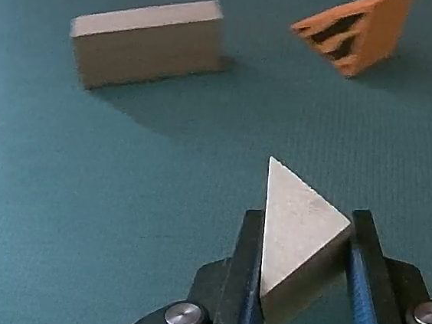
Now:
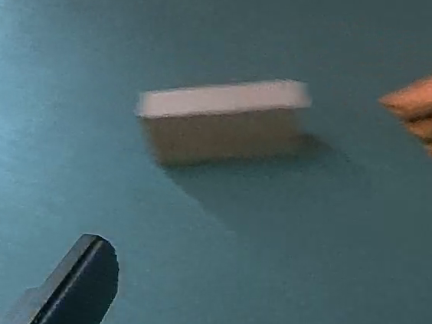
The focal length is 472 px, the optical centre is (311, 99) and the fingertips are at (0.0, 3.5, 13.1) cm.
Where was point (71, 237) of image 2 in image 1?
[10, 162]
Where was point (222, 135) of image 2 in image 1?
[151, 53]
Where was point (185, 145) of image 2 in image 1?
[116, 66]
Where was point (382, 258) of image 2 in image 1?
[304, 153]
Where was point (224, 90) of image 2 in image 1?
[153, 10]
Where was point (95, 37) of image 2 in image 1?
out of view
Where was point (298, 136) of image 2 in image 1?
[218, 57]
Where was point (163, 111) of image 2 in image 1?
[98, 30]
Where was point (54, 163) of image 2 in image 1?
out of view
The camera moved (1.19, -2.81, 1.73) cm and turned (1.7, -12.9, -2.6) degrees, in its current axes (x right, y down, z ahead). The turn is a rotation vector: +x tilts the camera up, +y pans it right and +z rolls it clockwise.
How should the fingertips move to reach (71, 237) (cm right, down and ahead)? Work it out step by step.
Same point in image 1: (10, 162)
Lens distortion: too large to triangulate
Depth by eye: about 15.5 cm
Right of the camera: about -9.0 cm
Down from the camera: about 5.2 cm
Offset = (right, down, depth) - fingertips = (-9.0, 5.2, 15.5) - (0.0, 3.5, 13.1) = (-9.0, 1.7, 2.4) cm
If I closed now, would that point be between the fingertips? no
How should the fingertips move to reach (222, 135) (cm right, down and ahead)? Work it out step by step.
Same point in image 1: (151, 53)
Lens distortion: small
With the camera's turn undone = (151, 53) rotated by (-1.7, 12.9, 2.6) degrees = (265, 64)
Disparity in y = 64 - 135 = -71 px
Pixels from centre = 64 - 99 = -35 px
Depth = (focal length * move down - pixels from centre * move ahead) / disparity = (472 * (-2.81) - (-35) * 1.73) / (-71) = (-1326.32 - (-60.55)) / (-71) = -1265.77 / (-71) = 17.8 cm
Right of the camera = (x - centre x) * depth / focal length = (222 - 311) * 17.8 / 472 = -3.4 cm
Down from the camera = (y - centre y) * depth / focal length = (135 - 99) * 17.8 / 472 = 1.4 cm
Offset = (right, down, depth) - fingertips = (-3.4, 1.4, 17.8) - (0.0, 3.5, 13.1) = (-3.4, -2.1, 4.7) cm
If I closed now, would that point be between the fingertips? no
